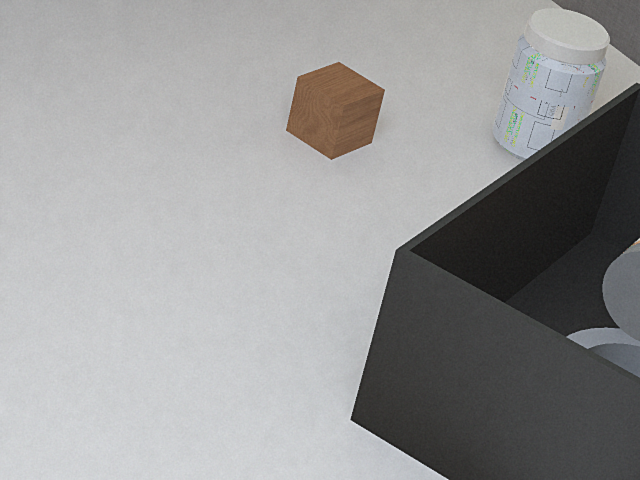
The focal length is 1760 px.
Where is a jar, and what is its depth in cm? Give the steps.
Position in the image: (550, 80)
Opposite edges: (508, 73), (593, 100)
Apparent size = sqrt((593 - 508)^2 + (100 - 73)^2) = 89 px
True size ≈ 6.4 cm
Distance = focal length * true size / apparent size = 1760 * 6.4 / 89 = 126.6 cm
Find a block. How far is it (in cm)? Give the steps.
Position in the image: (335, 110)
Opposite edges: (323, 154), (345, 66)
Apparent size = sqrt((345 - 323)^2 + (154 - 66)^2) = 91 px
True size ≈ 6.8 cm
Distance = focal length * true size / apparent size = 1760 * 6.8 / 91 = 131.5 cm
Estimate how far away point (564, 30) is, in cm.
125.1
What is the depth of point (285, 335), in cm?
105.9
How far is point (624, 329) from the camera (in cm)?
103.9
